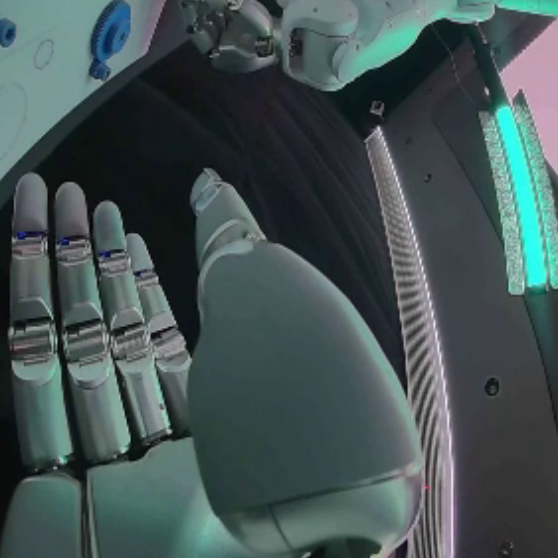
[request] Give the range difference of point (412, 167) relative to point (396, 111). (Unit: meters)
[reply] -0.56 meters
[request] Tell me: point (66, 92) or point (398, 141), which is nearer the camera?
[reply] point (66, 92)
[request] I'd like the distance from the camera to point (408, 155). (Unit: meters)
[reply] 2.18 meters
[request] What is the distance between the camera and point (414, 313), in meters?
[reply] 1.47 meters
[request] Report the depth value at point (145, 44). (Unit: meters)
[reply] 0.32 meters
